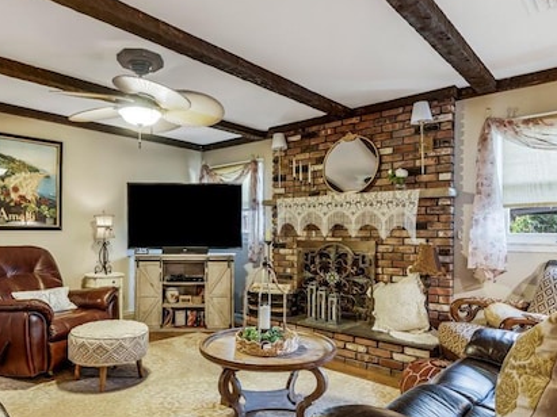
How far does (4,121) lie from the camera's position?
3.99 meters

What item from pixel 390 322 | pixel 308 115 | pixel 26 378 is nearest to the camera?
pixel 26 378

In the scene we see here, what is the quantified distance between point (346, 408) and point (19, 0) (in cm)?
250

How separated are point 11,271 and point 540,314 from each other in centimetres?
416

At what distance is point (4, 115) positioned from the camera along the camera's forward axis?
13.1 feet

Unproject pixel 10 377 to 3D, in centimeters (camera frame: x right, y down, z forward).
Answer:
(-203, 128, 299)

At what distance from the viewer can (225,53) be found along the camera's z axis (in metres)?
2.84

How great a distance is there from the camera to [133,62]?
2.89 m

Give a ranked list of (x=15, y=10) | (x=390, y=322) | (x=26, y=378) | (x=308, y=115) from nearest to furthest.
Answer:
(x=15, y=10) → (x=26, y=378) → (x=390, y=322) → (x=308, y=115)

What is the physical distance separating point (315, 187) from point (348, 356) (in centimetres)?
178

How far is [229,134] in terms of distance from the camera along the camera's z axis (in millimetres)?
5341

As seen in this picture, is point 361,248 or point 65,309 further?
point 361,248

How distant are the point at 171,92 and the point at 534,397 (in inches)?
86.6

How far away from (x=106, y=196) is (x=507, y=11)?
4151mm

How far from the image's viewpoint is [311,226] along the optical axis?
4557 millimetres

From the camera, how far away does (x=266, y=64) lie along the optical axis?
10.2 ft

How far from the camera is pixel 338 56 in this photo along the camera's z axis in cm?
301

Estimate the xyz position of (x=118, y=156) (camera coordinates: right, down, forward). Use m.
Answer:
(-1.94, -0.63, 4.97)

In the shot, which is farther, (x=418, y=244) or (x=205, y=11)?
(x=418, y=244)

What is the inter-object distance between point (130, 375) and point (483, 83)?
11.5 ft

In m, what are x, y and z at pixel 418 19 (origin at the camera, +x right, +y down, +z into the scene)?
(0.72, -0.99, 2.31)

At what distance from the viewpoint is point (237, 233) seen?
4.94 m

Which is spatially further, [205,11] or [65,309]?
[65,309]
